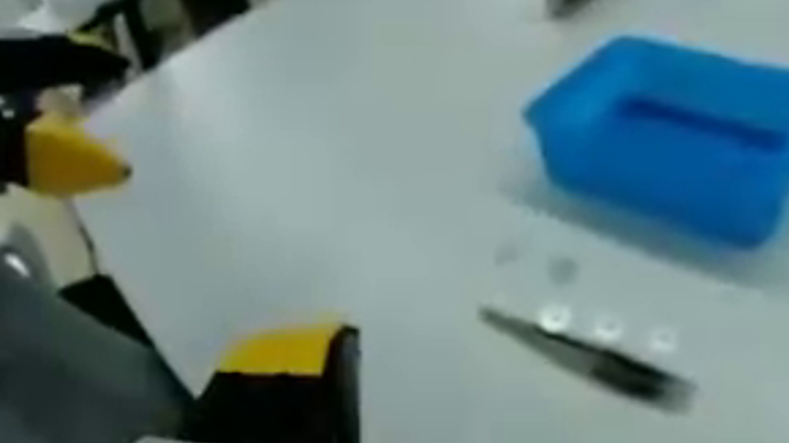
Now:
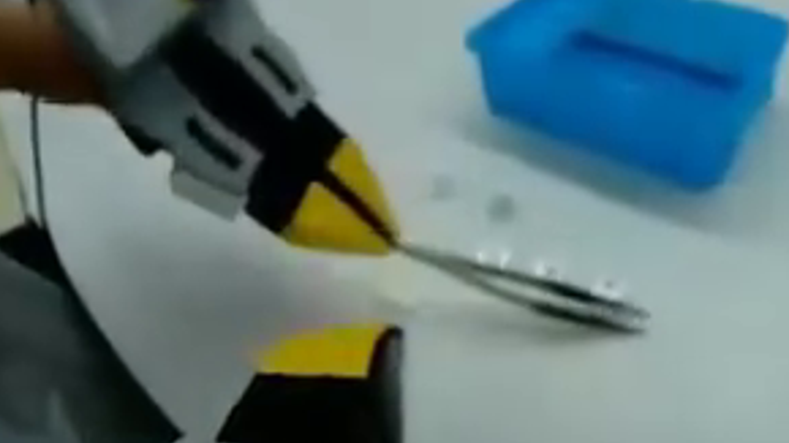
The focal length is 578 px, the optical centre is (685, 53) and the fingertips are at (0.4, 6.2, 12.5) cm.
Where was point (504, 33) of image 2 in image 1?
[558, 106]
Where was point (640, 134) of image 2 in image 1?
[691, 197]
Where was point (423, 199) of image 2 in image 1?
[487, 263]
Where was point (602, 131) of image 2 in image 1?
[655, 196]
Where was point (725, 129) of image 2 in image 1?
[771, 188]
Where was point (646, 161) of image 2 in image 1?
[697, 223]
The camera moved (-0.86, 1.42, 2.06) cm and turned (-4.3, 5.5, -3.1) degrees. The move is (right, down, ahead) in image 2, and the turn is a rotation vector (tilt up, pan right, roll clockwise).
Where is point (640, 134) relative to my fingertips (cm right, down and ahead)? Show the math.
Same point in image 1: (691, 197)
Lens distortion: too large to triangulate
Depth by eye ≈ 30.0 cm
Right of the camera = (x − centre x) × depth / focal length = (640 − 685) × 30.0 / 578 = -2.3 cm
Down from the camera = (y − centre y) × depth / focal length = (134 − 53) × 30.0 / 578 = 4.2 cm
Offset = (right, down, depth) − fingertips = (-2.3, 4.2, 30.0) − (0.4, 6.2, 12.5) = (-2.7, -2.0, 17.5) cm
Between the fingers? no
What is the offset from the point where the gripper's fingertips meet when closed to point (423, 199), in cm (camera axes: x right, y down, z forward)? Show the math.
Same point in image 1: (487, 263)
Lens distortion: too large to triangulate
Depth by eye ≈ 28.4 cm
Right of the camera ≈ -14.2 cm
Down from the camera ≈ 7.9 cm
Offset = (right, down, depth) − fingertips = (-14.2, 7.9, 28.4) − (0.4, 6.2, 12.5) = (-14.6, 1.7, 15.9) cm
Between the fingers? no
